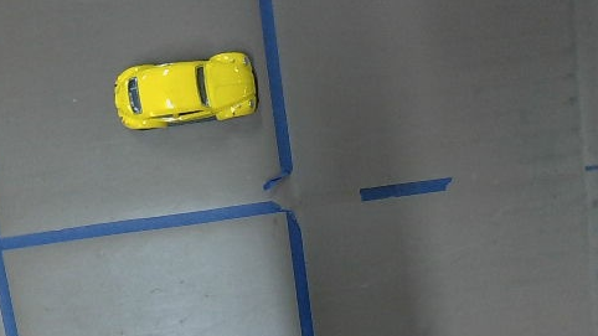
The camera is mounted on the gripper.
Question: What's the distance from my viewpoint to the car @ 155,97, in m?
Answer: About 0.419m

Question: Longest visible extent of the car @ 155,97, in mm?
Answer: About 106mm

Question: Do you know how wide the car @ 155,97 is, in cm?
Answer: About 4.3cm

